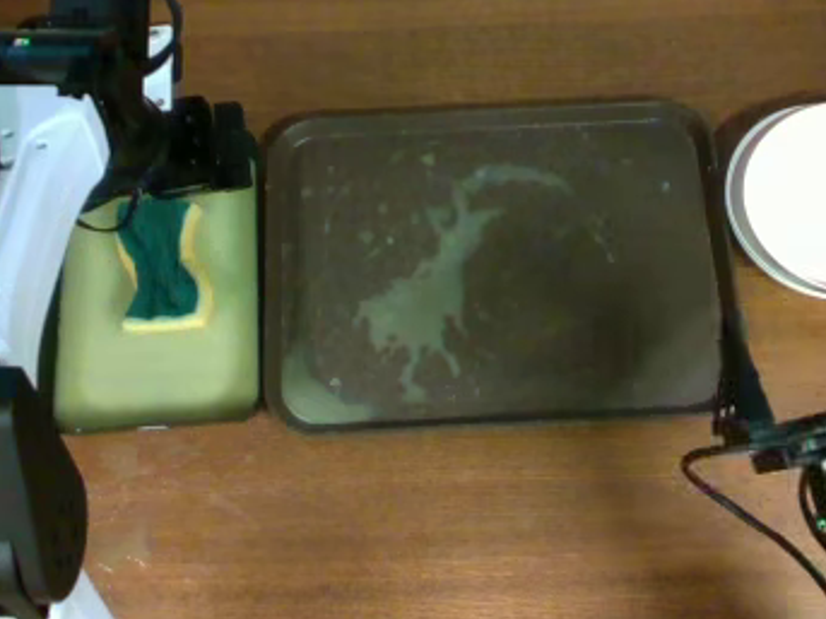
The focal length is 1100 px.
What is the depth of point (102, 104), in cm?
59.5
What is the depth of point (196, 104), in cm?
77.4
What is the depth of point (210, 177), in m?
0.765
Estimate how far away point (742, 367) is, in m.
0.682
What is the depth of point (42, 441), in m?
0.473
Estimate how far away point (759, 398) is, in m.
0.669
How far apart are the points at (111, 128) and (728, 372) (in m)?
0.410
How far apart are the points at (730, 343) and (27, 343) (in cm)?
42.4
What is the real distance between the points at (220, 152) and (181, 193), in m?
0.040
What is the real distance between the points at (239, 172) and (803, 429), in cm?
41.5
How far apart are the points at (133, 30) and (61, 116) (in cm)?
14.3
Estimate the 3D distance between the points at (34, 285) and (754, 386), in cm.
42.0
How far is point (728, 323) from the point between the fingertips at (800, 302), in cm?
5.2
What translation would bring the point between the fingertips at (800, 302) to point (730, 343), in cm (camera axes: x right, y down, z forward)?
-4.9, 2.5, -1.3
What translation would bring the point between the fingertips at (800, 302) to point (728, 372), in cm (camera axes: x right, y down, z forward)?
-4.8, 4.5, -0.2
